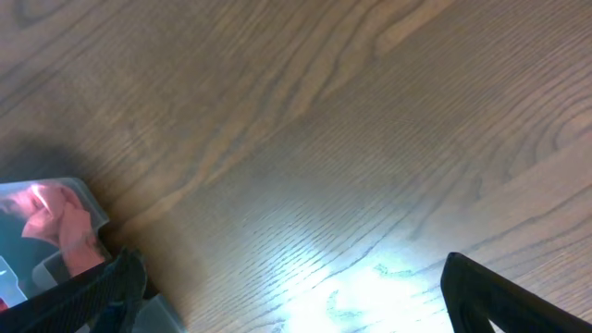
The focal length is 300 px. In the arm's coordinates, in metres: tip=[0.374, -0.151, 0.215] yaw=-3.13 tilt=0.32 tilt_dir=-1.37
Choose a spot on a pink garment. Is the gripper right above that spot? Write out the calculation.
Pink garment: at (48, 203)
Where the gripper would land: (307, 174)
Error right in the image ~ -0.249 m
Error up in the image ~ -0.025 m
Image right, in the arm's axes = (cos(yaw), sin(yaw)) = (cos(-3.13), sin(-3.13)) = (-1.000, -0.012)
Image up, in the arm's axes = (-sin(yaw), cos(yaw)) = (0.012, -1.000)
Move = error right * image right + error up * image up = -0.249 * (-1.000, -0.012) + (-0.025) * (0.012, -1.000) = (0.249, 0.028) m
Goal = tip + move = (0.374, -0.151) + (0.249, 0.028) = (0.623, -0.123) m
Distance to move = sqrt(0.249**2 + 0.028**2) = 0.251 m
Lined up (within 0.02 m)? 0.251 >= 0.02, so no
